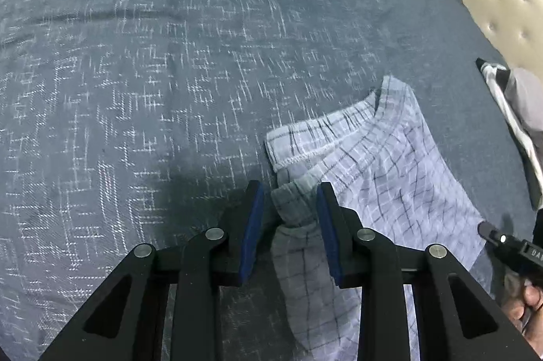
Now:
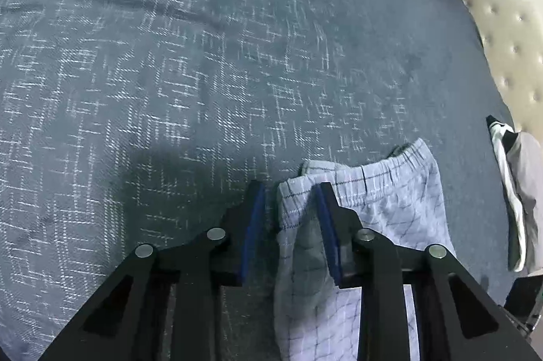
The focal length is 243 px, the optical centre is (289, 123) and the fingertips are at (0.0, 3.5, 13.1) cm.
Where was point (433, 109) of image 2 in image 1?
[412, 58]
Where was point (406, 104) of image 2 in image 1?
[377, 54]
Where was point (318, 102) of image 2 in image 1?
[279, 60]
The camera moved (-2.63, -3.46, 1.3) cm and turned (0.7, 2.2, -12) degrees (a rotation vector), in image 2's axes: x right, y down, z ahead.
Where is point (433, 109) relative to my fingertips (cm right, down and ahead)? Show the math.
Same point in image 1: (412, 58)
Lens distortion: too large to triangulate
Estimated depth ≈ 29.6 cm
Right of the camera ≈ 20.0 cm
Down from the camera ≈ -1.9 cm
From the fingertips = (right, down, depth) - fingertips = (20.0, -1.9, 29.6) - (0.0, 3.5, 13.1) = (20.0, -5.4, 16.5) cm
Between the fingers? no
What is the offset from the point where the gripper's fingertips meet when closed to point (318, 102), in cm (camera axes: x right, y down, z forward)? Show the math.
Same point in image 1: (279, 60)
Lens distortion: small
Without the rotation = (279, 60) rotated by (-0.7, -2.2, 12) degrees = (283, 61)
Parallax in y = 61 - 102 = -41 px
Pixels from centre = 61 - 123 = -62 px
Depth = (focal length × move down - pixels from centre × move ahead) / parallax = (243 × (-3.46) - (-62) × 1.3) / (-41) = (-840.78 - (-80.6)) / (-41) = -760.18 / (-41) = 18.5 cm
Right of the camera = (x - centre x) × depth / focal length = (318 - 289) × 18.5 / 243 = 2.2 cm
Down from the camera = (y - centre y) × depth / focal length = (102 - 123) × 18.5 / 243 = -1.6 cm
From the fingertips = (right, down, depth) - fingertips = (2.2, -1.6, 18.5) - (0.0, 3.5, 13.1) = (2.2, -5.1, 5.4) cm
Between the fingers? no
